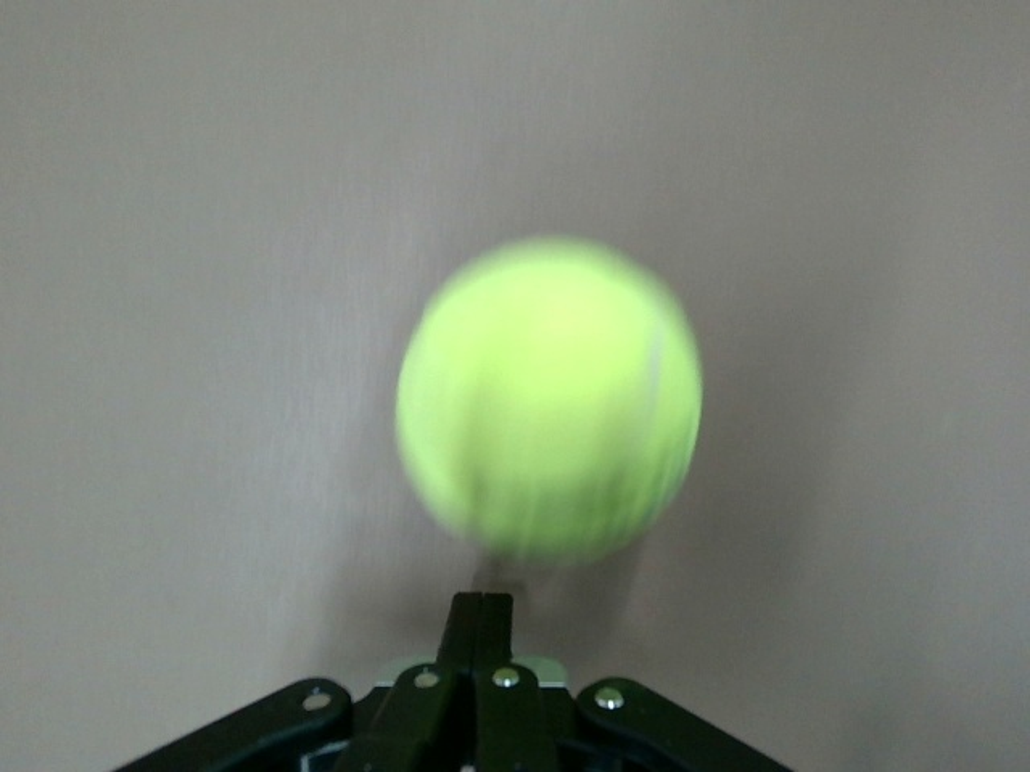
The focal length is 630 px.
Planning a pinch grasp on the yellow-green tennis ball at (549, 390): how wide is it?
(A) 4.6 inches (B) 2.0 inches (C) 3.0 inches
(C)
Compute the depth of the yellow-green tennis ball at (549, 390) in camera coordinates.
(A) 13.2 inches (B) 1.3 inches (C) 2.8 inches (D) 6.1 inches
(D)
